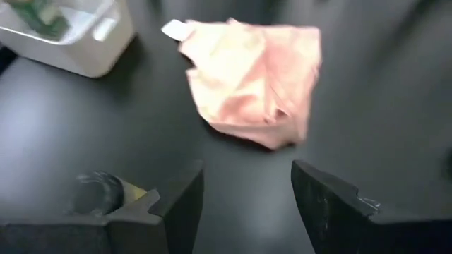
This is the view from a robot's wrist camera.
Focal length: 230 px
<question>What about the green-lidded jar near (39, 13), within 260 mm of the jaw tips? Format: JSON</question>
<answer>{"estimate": false}</answer>
